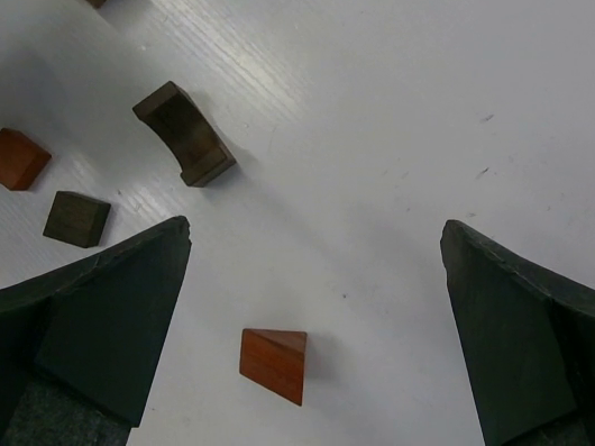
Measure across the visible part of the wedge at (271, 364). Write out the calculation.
Real span ≈ 3.4 cm
Opposite edges: (270, 390), (274, 331)
Span in the image = √((274 - 270)² + (390 - 331)²) = 59 px
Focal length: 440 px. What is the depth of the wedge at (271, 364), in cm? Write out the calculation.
Distance from the camera = focal length × real span / span in the image = 440 × 3.4 / 59 = 25.4 cm
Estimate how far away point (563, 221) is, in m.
0.29
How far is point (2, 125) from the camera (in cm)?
29.1
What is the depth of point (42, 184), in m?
0.29
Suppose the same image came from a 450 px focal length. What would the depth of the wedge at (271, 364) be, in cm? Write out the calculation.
Distance from the camera = focal length × real span / span in the image = 450 × 3.4 / 59 = 25.9 cm
